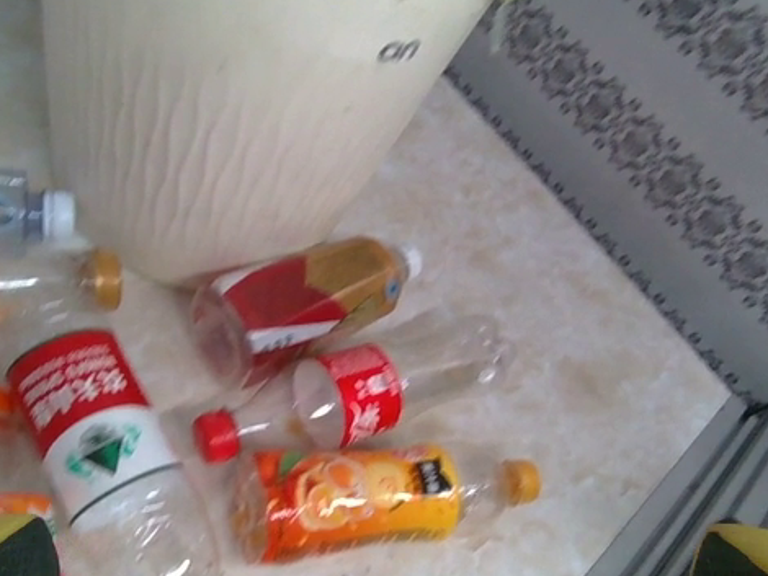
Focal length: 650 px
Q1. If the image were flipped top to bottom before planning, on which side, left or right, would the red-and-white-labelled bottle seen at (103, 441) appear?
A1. Left

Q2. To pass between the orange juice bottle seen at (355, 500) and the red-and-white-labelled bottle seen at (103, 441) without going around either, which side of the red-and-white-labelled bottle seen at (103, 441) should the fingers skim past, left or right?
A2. Right

